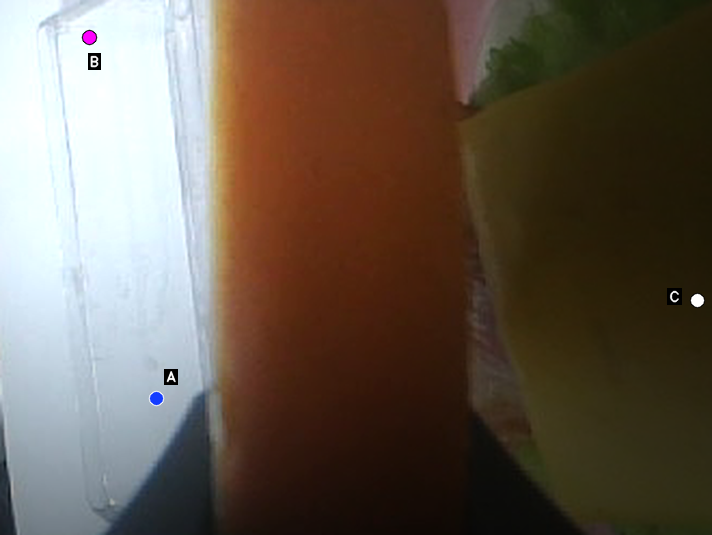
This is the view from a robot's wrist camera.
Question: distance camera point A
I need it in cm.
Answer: 44.8 centimeters

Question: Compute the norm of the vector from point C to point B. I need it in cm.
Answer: 26.1 centimeters

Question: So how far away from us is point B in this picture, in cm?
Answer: 40.7 centimeters

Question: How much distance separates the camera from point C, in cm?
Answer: 19.8 centimeters

